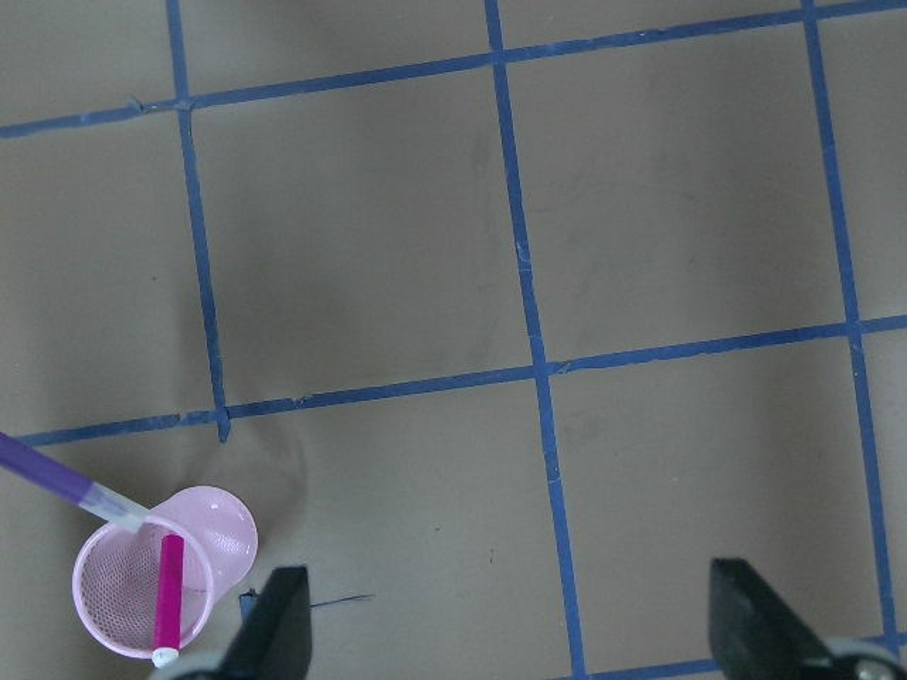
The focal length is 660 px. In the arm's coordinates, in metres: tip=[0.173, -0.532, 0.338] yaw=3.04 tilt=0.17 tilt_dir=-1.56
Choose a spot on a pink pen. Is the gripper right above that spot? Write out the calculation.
Pink pen: pixel (172, 546)
Going straight down, the gripper lands at: (483, 440)
Gap right in the picture ≈ -0.213 m
Gap up in the picture ≈ -0.061 m
Picture right, in the arm's axes = (cos(yaw), sin(yaw)) = (cos(3.04), sin(3.04)) = (-0.995, 0.101)
Picture up, in the arm's axes = (-sin(yaw), cos(yaw)) = (-0.101, -0.995)
Move = gap right × picture right + gap up × picture up = -0.213 × (-0.995, 0.101) + (-0.061) × (-0.101, -0.995) = (0.218, 0.039) m
Goal = tip + move = (0.173, -0.532) + (0.218, 0.039) = (0.391, -0.493) m
Length of the move = √(0.218² + 0.039²) = 0.221 m
Lined up (within 0.02 m)? 0.221 ≥ 0.02, so no
